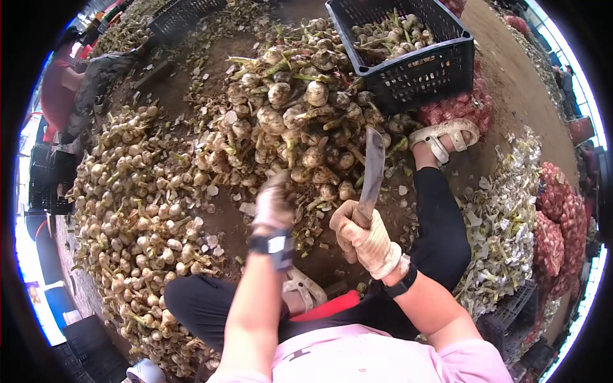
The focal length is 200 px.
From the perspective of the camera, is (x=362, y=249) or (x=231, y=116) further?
(x=231, y=116)

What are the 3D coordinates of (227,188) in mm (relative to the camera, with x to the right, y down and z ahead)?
(-290, -39, 623)

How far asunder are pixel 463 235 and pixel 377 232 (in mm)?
251

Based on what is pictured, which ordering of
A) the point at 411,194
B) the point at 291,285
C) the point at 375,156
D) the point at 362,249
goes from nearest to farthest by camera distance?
the point at 375,156
the point at 362,249
the point at 291,285
the point at 411,194

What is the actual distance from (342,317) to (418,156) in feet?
1.629

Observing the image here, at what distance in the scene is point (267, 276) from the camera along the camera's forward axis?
287 mm

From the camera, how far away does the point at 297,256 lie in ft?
2.003

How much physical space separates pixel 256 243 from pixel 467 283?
826 millimetres

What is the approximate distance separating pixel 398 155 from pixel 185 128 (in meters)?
0.820

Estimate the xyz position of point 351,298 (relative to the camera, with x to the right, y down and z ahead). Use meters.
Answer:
(0.100, 0.261, 0.464)

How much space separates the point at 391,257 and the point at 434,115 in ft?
1.538

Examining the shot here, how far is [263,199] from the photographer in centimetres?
36.1

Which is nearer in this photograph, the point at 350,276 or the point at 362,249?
the point at 362,249

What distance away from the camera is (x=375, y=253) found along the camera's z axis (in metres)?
0.253

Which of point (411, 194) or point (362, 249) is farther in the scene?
point (411, 194)

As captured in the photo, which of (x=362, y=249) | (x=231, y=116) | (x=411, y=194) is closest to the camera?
(x=362, y=249)

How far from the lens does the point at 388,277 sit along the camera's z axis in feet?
0.884

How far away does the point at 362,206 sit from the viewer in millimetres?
254

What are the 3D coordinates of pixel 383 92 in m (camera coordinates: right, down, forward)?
(0.178, -0.271, 0.421)

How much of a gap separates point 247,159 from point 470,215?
2.557ft

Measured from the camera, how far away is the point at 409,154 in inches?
24.64

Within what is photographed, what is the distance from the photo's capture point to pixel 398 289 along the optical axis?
26.4 centimetres

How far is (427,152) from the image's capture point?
49.9 cm
